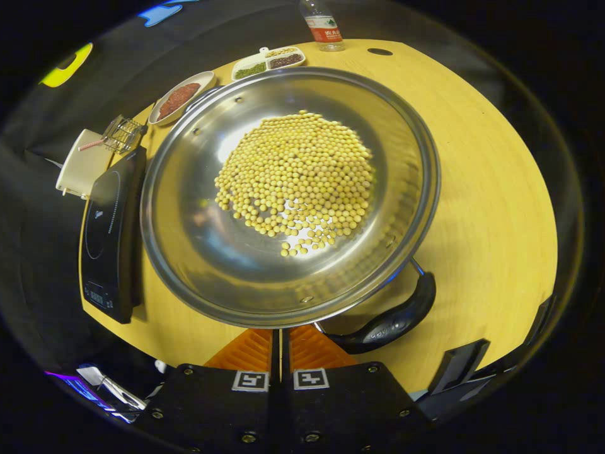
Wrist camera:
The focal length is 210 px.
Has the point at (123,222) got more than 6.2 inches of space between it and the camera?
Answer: yep
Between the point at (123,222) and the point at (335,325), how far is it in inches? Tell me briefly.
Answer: Best guess: 12.9 inches.
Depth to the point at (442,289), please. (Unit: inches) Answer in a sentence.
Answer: That's 5.8 inches.
